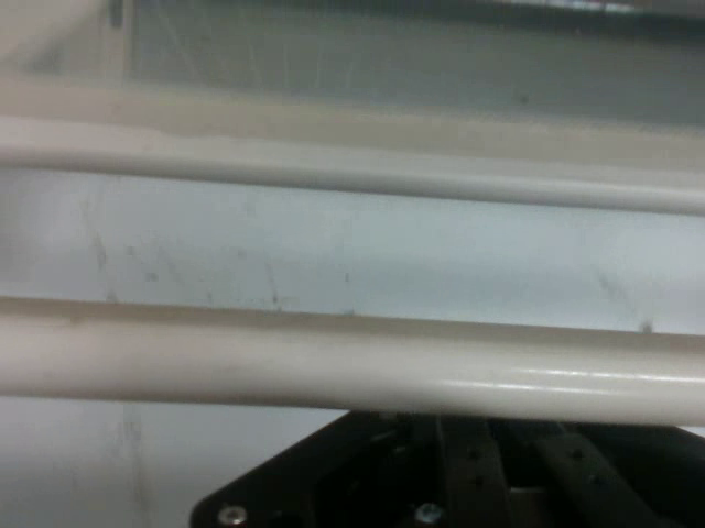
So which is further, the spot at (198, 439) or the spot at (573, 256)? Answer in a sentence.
Of the two, the spot at (198, 439) and the spot at (573, 256), the farther is the spot at (573, 256).
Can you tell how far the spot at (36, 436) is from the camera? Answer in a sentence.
The distance from the camera to the spot at (36, 436) is 0.26 m.
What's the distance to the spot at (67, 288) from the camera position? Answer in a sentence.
The range from the camera to the spot at (67, 288) is 0.30 m.
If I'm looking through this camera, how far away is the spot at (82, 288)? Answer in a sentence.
The estimated depth of the spot at (82, 288) from the camera is 0.30 m.
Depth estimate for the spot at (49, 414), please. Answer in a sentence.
The depth of the spot at (49, 414) is 0.27 m.
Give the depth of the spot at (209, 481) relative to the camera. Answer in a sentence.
The camera is separated from the spot at (209, 481) by 0.27 m.
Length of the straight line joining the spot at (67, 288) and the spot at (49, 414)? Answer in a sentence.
A straight line from the spot at (67, 288) to the spot at (49, 414) would be 0.06 m long.
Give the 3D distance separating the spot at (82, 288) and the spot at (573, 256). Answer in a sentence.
The actual distance between the spot at (82, 288) and the spot at (573, 256) is close to 0.23 m.
